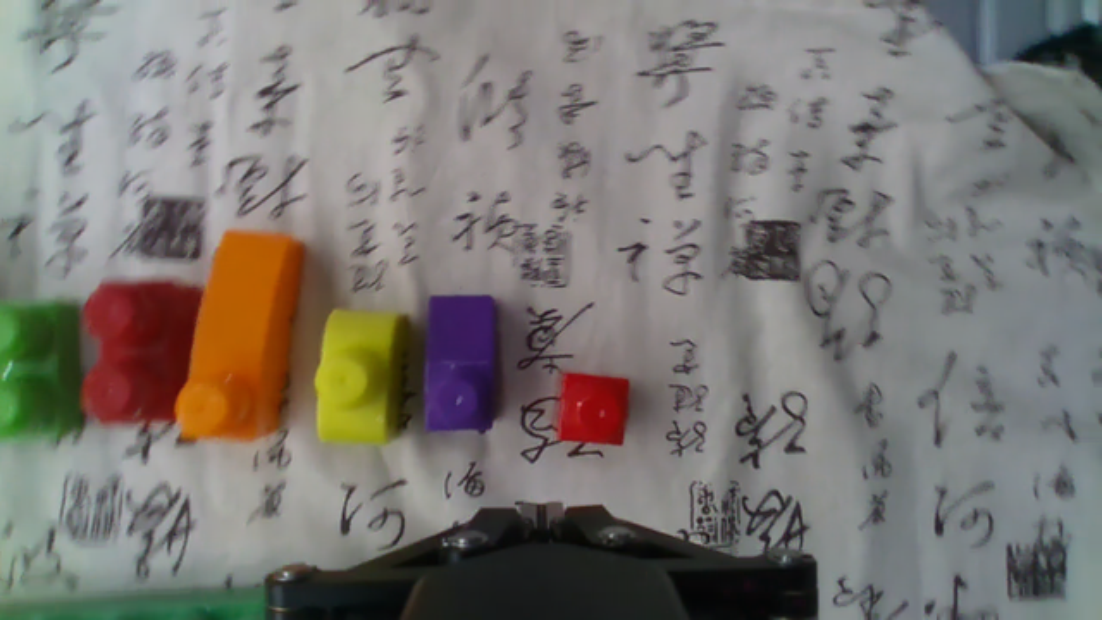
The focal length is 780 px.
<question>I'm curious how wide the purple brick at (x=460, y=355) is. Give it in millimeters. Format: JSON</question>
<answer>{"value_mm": 31}</answer>
